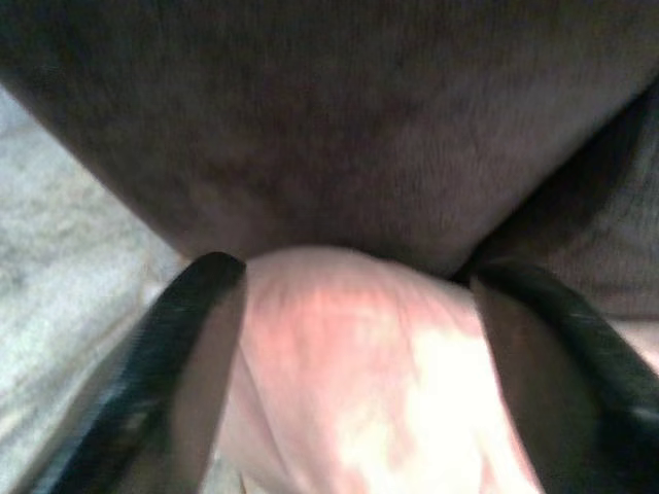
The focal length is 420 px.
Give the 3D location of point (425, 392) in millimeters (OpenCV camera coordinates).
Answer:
(37, 59, 164)

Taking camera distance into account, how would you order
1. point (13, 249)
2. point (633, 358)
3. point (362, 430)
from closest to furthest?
point (633, 358)
point (362, 430)
point (13, 249)

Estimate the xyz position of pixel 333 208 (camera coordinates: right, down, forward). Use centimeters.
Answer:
(0.0, -1.5, 18.5)

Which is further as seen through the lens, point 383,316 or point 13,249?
point 13,249

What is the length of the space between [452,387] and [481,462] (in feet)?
0.109

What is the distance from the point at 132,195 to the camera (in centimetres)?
20.5

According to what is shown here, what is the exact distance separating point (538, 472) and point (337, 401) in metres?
0.099

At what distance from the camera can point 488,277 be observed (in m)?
0.096

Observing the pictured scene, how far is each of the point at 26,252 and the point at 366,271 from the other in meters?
0.491

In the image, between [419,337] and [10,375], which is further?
[10,375]

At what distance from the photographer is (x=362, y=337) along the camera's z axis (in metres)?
0.172

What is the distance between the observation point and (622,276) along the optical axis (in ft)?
0.578

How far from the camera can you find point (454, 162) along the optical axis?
15.0 centimetres

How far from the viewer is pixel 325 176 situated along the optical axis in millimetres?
165

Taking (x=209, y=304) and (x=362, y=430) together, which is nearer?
(x=209, y=304)

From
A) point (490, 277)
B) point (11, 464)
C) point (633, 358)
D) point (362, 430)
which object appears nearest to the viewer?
point (633, 358)

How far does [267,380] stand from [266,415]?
17 mm

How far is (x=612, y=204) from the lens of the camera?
15.5 centimetres

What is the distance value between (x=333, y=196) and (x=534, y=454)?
0.122 metres

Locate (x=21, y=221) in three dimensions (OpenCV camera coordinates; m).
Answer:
(-0.389, -0.026, 0.516)

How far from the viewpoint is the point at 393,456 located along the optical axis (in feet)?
0.534

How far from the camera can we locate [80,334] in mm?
470

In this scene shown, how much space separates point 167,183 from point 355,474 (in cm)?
14.9
